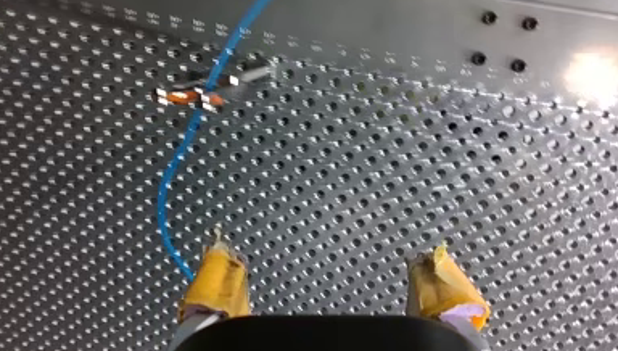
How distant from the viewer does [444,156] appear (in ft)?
1.33

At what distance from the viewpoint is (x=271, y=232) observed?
18.03 inches

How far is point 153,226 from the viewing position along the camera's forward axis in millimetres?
479

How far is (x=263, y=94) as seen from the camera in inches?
16.55

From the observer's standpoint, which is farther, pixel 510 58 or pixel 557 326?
pixel 557 326

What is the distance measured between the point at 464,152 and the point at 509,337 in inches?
7.33

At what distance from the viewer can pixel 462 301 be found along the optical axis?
0.358ft

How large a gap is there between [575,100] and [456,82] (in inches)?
3.58

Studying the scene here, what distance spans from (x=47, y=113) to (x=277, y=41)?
0.23m

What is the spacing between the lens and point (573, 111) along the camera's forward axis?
376 millimetres

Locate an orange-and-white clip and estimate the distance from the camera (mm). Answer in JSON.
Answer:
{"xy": [189, 95], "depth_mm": 262}

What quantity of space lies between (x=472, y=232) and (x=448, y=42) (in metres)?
0.16

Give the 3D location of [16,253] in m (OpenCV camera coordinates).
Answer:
(-0.310, 0.083, 0.522)

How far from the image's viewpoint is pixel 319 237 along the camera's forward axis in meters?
0.45

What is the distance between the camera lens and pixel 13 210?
50.4cm

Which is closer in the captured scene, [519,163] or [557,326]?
[519,163]

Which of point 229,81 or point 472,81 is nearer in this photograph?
point 229,81

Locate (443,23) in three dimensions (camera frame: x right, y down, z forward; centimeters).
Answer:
(10.3, -11.6, 37.4)
